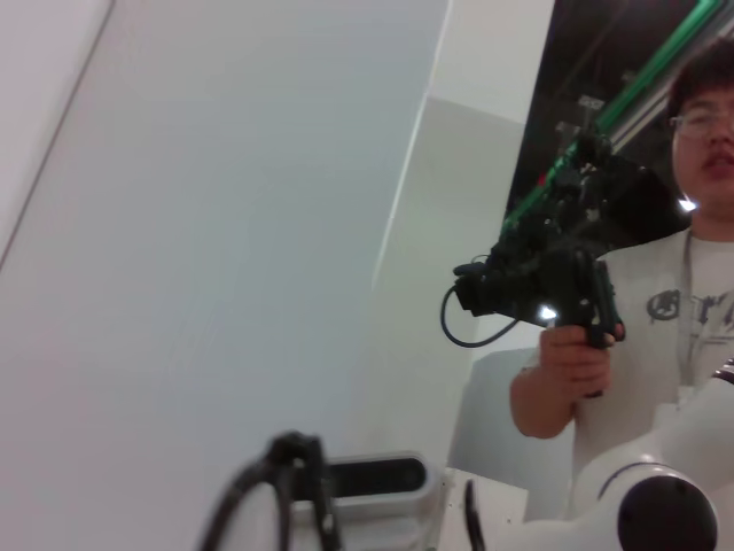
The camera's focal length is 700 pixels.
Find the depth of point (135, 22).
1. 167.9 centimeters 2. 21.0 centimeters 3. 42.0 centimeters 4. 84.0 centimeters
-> 4.
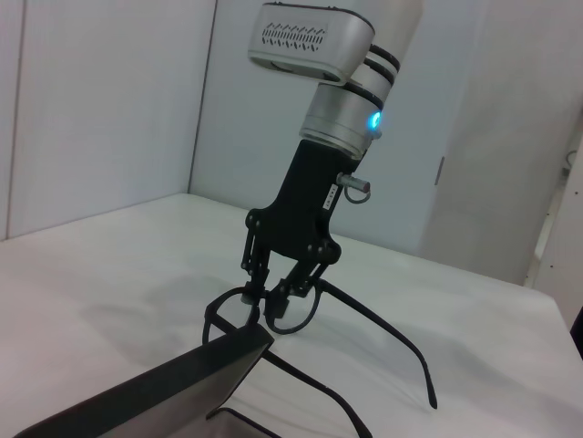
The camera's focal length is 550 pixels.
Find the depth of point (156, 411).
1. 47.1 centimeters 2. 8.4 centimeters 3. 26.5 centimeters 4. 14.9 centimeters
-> 3.
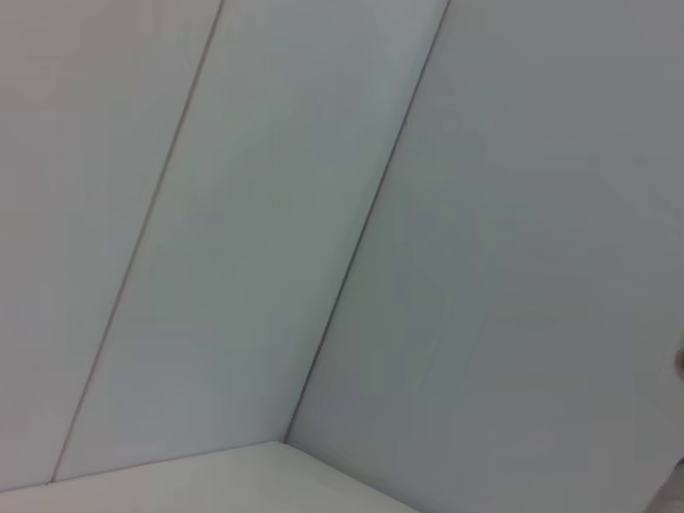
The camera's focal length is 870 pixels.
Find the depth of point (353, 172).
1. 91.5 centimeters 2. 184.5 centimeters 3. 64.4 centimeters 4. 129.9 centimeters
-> 1.
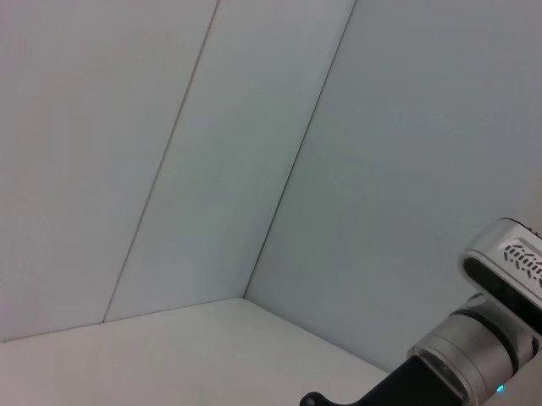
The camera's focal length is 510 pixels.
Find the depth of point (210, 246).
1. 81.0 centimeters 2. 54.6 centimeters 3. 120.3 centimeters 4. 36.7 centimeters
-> 1.
